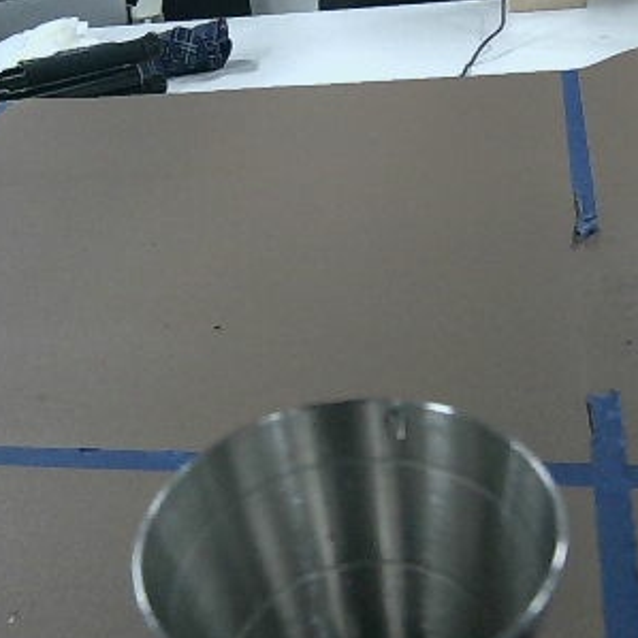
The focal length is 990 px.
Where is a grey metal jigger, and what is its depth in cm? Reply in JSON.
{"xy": [348, 568], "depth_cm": 14.6}
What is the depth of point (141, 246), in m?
0.47
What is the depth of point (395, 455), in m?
0.14
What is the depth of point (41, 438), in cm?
33.9
